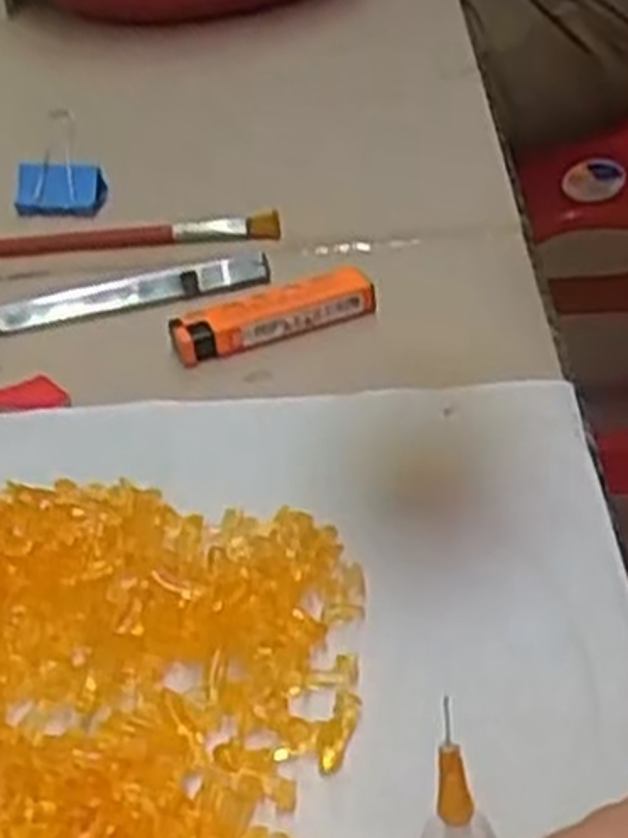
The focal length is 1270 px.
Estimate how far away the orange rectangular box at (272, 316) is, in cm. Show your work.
Endpoints: (171, 345), (374, 286)
Physical size ≈ 8.2 cm
Apparent size = √((374 - 171)² + (345 - 286)²) = 211 px
Distance from the camera = focal length × physical size / apparent size = 1270 × 8.2 / 211 = 49.4 cm
